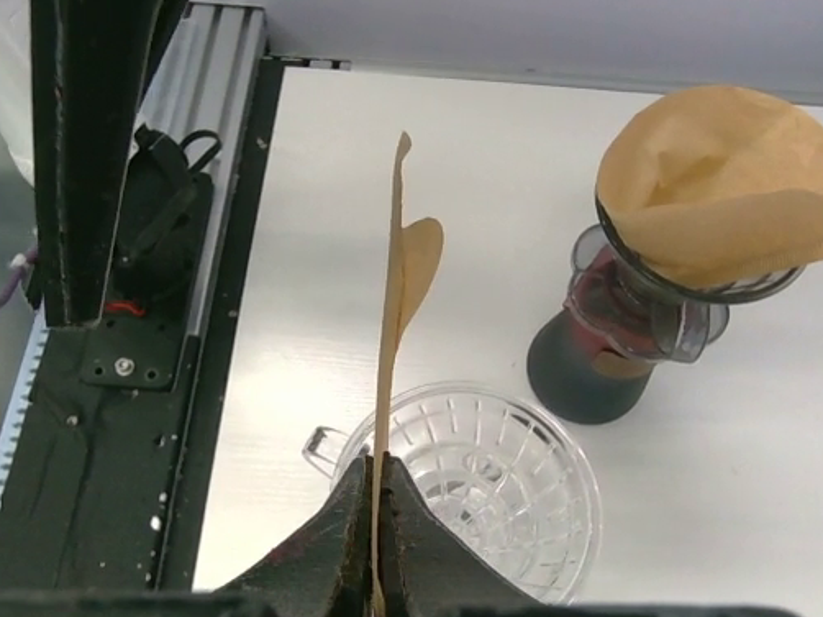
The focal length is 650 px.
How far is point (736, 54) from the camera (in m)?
0.644
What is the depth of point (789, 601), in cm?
44.0
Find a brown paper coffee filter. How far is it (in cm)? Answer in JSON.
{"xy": [725, 182], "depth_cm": 32.8}
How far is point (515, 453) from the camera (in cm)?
27.8
